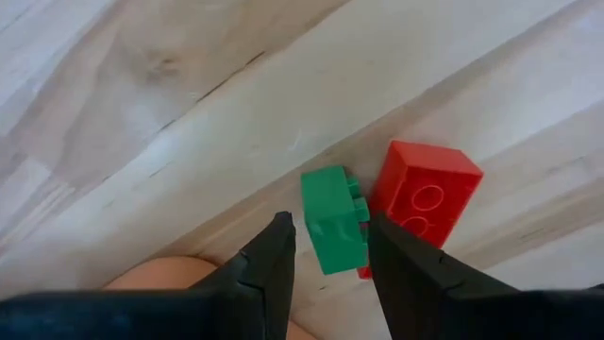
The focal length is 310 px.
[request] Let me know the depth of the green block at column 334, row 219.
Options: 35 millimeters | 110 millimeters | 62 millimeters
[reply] 110 millimeters
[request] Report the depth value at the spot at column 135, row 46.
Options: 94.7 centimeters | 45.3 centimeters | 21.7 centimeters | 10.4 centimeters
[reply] 10.4 centimeters
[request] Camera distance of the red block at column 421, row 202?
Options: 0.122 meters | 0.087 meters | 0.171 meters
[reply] 0.122 meters
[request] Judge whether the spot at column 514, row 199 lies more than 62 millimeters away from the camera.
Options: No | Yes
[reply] Yes
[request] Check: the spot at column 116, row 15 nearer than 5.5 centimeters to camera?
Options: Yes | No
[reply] No
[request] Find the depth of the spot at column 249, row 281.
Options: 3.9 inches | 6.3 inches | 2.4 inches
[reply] 2.4 inches
